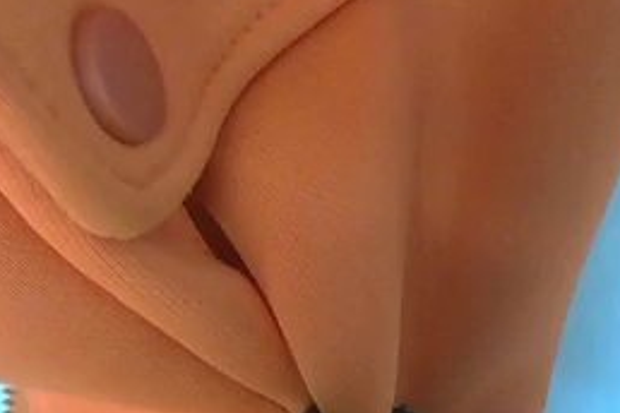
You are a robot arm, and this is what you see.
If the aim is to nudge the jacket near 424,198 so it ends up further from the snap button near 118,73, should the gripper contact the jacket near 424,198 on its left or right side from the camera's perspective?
left

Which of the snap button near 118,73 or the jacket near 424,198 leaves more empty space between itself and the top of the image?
the jacket

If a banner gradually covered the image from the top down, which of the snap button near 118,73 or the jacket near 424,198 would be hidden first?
the snap button

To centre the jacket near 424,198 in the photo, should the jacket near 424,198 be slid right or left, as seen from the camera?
left

